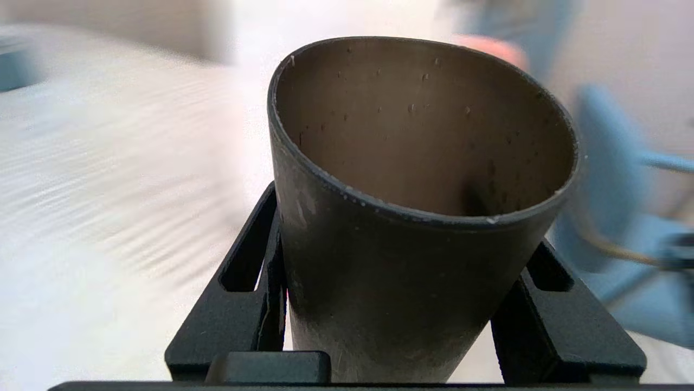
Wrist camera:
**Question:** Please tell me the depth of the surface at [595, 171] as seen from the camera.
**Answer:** 79.3 cm

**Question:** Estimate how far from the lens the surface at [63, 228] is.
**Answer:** 36.5 cm

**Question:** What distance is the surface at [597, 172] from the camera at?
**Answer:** 78.6 cm

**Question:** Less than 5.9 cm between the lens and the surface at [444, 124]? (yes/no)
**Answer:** no

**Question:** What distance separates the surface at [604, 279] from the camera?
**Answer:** 78.4 cm

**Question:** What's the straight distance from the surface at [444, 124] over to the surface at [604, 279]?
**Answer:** 88.6 cm

